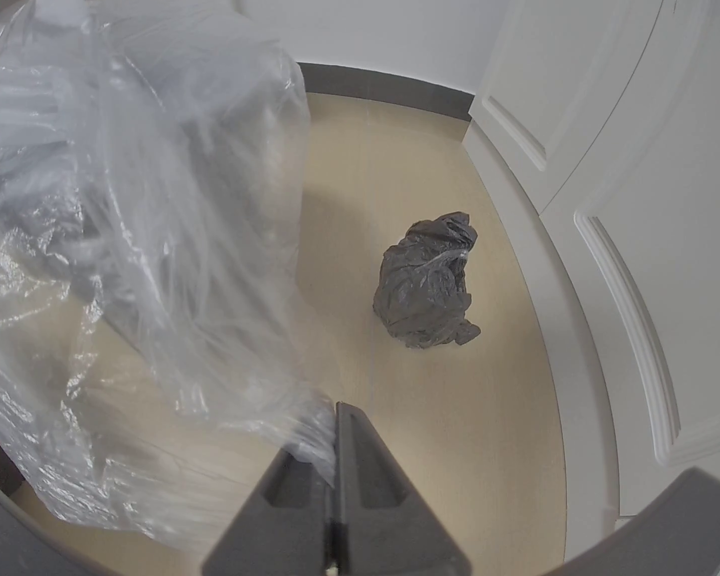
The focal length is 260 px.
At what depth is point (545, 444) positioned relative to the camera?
0.26 metres

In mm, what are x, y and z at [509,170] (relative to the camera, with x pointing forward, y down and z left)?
(433, -219, -291)

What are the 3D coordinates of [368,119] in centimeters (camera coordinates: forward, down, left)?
(61.5, -44.9, -3.2)

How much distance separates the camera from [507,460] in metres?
0.25

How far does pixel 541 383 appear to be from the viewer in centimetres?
30.7

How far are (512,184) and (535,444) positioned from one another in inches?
16.59

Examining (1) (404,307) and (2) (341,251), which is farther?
(2) (341,251)

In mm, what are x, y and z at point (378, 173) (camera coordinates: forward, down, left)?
(477, -222, -39)

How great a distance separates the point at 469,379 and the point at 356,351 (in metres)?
0.14

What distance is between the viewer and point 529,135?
36.0 cm

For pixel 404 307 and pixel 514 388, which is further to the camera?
pixel 514 388

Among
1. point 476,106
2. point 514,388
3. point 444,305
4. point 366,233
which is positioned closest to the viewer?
point 444,305

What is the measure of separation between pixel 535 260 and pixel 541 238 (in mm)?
35

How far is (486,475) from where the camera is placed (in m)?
0.24

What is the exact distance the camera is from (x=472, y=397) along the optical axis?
0.28m

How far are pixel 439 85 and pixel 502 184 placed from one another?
45.8 centimetres

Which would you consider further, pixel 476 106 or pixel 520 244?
pixel 476 106

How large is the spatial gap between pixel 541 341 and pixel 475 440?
0.19 meters

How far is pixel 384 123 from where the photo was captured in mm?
618

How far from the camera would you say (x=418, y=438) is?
24.8cm

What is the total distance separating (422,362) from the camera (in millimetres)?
295

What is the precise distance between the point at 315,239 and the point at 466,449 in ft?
1.06

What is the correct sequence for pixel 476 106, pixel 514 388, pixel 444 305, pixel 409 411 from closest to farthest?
pixel 444 305 < pixel 409 411 < pixel 514 388 < pixel 476 106
